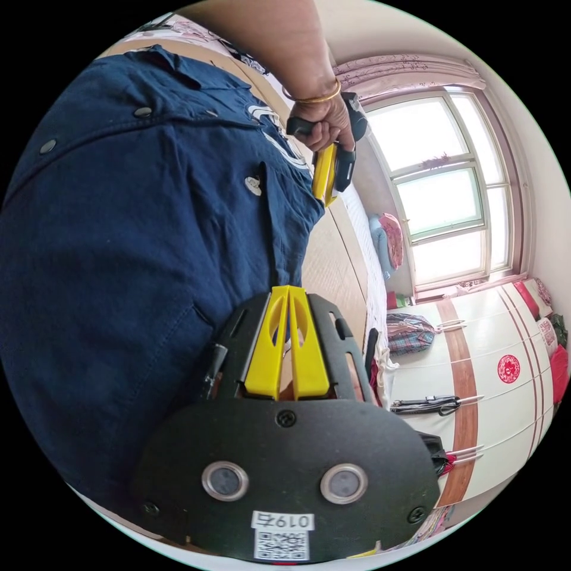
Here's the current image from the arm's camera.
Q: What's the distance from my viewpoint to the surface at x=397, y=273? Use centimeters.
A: 269.1 cm
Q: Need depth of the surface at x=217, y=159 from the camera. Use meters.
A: 0.177 m
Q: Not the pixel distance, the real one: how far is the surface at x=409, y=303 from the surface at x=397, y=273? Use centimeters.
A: 63.1 cm
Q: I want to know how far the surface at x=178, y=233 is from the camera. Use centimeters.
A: 13.1 cm
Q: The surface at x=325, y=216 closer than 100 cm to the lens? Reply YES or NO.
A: YES
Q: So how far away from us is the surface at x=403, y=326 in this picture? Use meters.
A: 2.042 m
